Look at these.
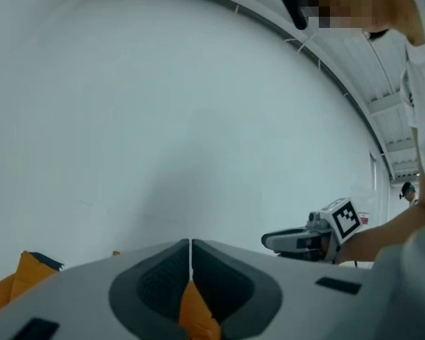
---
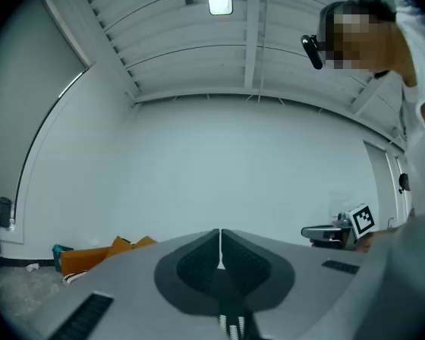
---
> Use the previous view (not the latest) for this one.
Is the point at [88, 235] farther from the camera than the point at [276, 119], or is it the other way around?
It would be the point at [276, 119].
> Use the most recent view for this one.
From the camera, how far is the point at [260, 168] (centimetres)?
It's roughly 104.9 centimetres from the lens.
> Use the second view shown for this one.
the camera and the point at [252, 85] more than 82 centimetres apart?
Yes
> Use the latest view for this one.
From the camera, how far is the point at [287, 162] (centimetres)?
Depth: 102.5 centimetres.
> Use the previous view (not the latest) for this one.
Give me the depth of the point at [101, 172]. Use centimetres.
Somewhere near 42.3 centimetres.
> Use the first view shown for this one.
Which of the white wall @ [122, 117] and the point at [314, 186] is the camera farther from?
Farther: the point at [314, 186]
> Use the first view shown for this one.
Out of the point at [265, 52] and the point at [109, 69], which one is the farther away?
That's the point at [265, 52].
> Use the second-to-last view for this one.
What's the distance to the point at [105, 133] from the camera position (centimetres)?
It's about 44.3 centimetres away.
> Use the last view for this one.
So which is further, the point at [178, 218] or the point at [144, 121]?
The farther one is the point at [144, 121].
